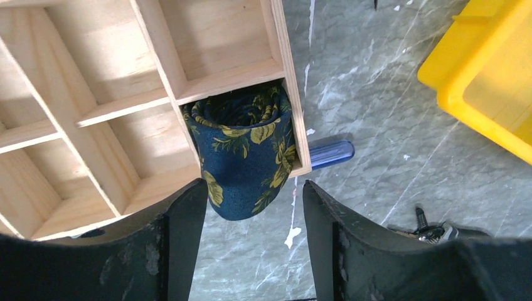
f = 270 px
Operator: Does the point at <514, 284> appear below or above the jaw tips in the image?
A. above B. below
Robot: B
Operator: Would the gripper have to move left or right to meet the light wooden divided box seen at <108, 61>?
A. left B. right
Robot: A
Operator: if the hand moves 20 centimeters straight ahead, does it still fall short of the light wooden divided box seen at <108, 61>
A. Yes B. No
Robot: B
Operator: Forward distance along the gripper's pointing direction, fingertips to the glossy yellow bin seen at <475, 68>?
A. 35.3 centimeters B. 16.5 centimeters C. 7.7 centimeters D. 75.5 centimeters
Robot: C
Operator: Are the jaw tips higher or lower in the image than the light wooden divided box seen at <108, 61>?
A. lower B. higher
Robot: A
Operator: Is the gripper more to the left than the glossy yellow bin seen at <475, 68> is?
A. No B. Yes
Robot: B
